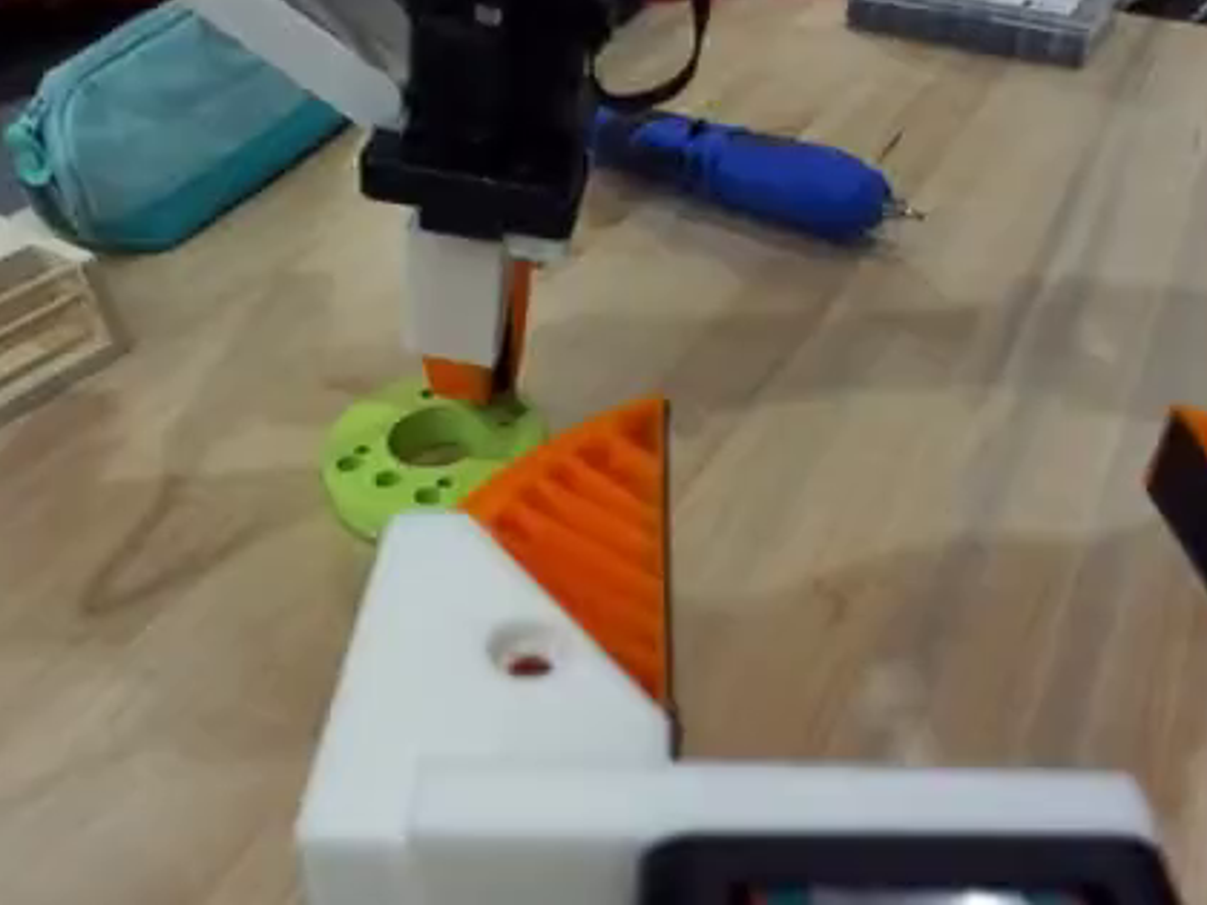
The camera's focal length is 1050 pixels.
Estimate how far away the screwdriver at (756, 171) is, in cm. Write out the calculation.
Physical span ≈ 4.3 cm
Edges: (745, 215), (766, 137)
Span in pixels = √((766 − 745)² + (215 − 137)²) = 81 px
Depth = focal length × physical span / span in pixels = 1050 × 4.3 / 81 = 55.7 cm
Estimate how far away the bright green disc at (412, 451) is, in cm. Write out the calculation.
Physical span ≈ 8.3 cm
Edges: (328, 493), (515, 400)
Span in pixels = √((515 − 328)² + (493 − 400)²) = 209 px
Depth = focal length × physical span / span in pixels = 1050 × 8.3 / 209 = 41.7 cm
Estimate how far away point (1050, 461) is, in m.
0.435
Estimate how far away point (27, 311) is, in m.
0.465
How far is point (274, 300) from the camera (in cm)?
53.2
